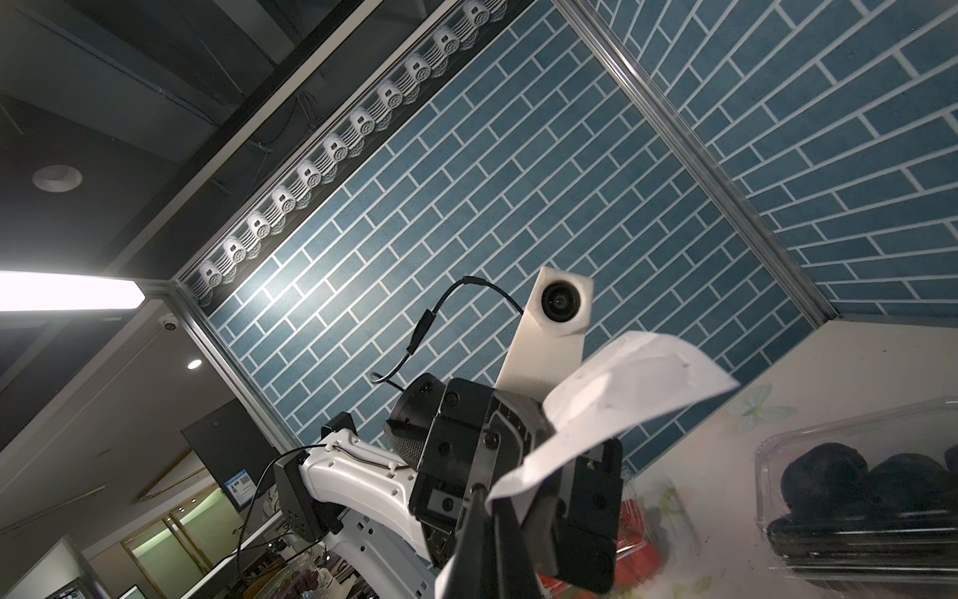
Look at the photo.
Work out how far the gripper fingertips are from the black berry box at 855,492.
roughly 42.7 centimetres
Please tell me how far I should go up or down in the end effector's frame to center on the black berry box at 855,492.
19.6 centimetres down
